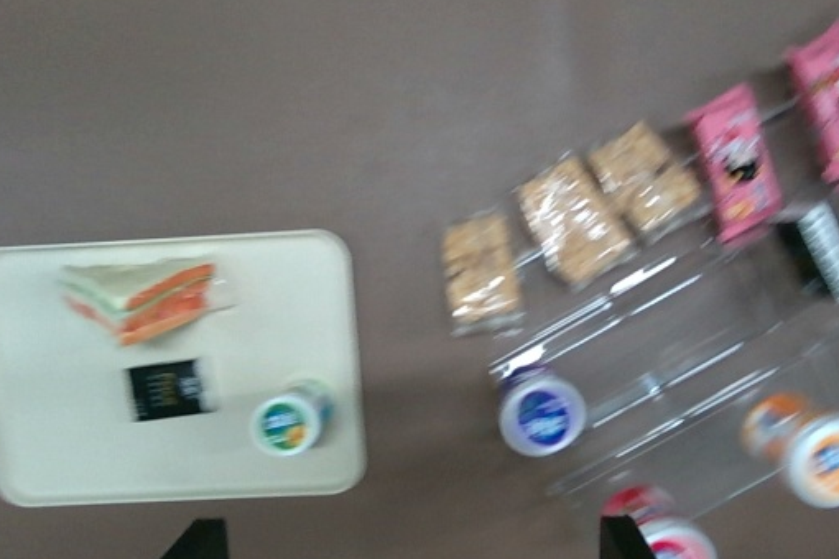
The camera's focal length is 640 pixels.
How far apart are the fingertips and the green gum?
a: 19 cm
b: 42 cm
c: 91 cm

b: 42 cm

